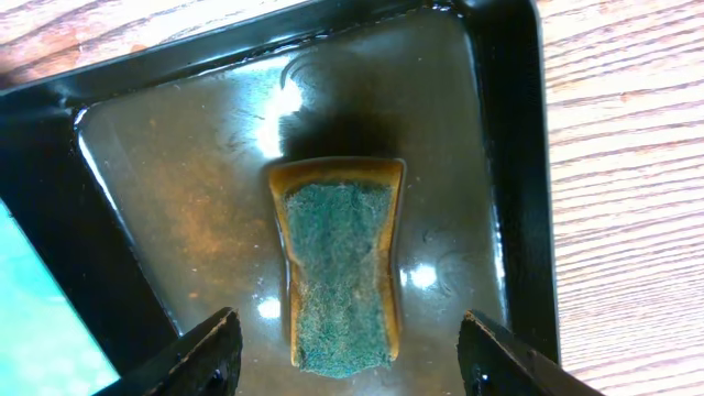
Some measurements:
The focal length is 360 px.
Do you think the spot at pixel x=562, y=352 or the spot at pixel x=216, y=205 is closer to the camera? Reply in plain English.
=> Checking the spot at pixel x=562, y=352 against the spot at pixel x=216, y=205, the one with less depth is the spot at pixel x=216, y=205.
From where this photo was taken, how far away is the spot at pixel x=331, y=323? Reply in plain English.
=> The distance between the lens and the spot at pixel x=331, y=323 is 6.2 inches.
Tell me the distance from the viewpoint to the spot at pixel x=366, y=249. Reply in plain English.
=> The spot at pixel x=366, y=249 appears at a camera distance of 5.8 inches.
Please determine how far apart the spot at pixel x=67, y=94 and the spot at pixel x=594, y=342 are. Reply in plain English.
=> From the spot at pixel x=67, y=94 to the spot at pixel x=594, y=342 it is 11.2 inches.
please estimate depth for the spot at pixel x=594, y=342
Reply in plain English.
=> Measured from the camera, the spot at pixel x=594, y=342 is 8.0 inches away.
